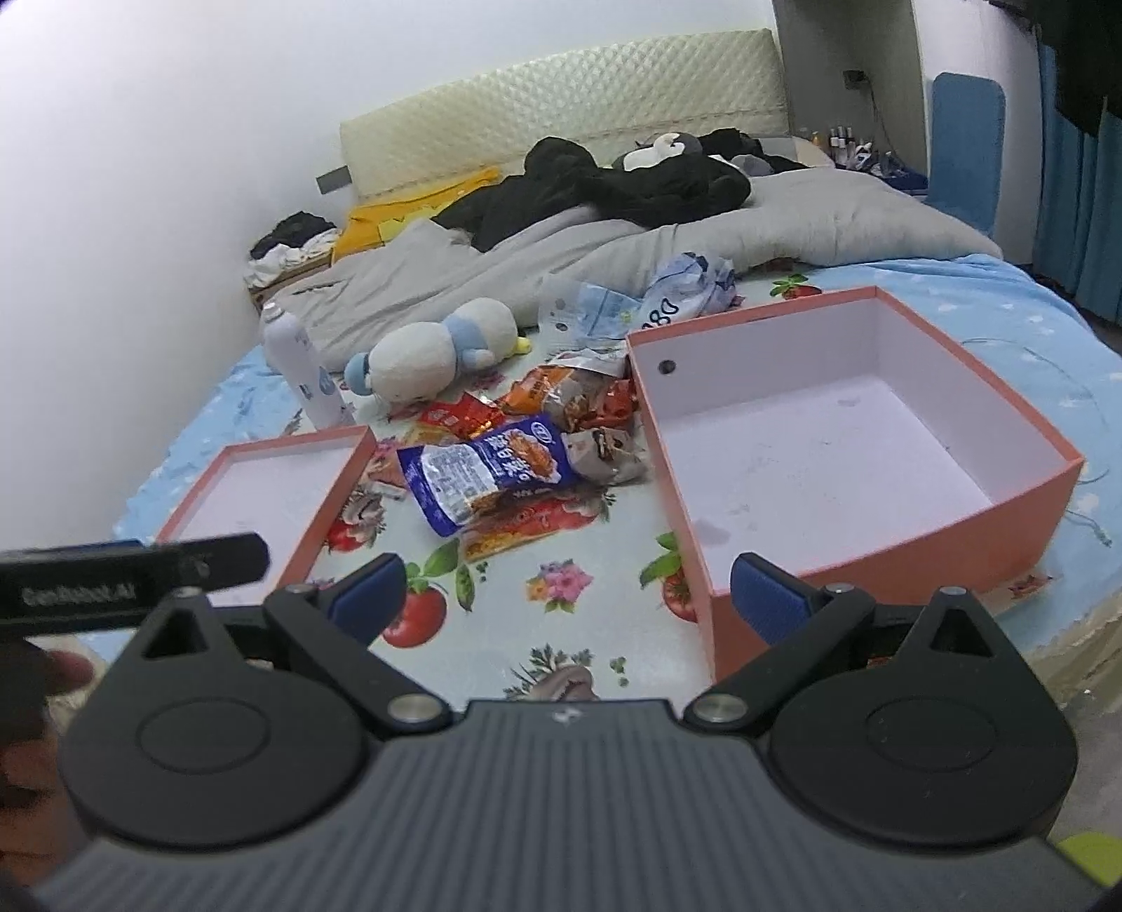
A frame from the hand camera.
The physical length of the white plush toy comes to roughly ten inches.
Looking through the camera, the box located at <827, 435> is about twenty inches away.
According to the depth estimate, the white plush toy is twenty-seven inches from the camera.
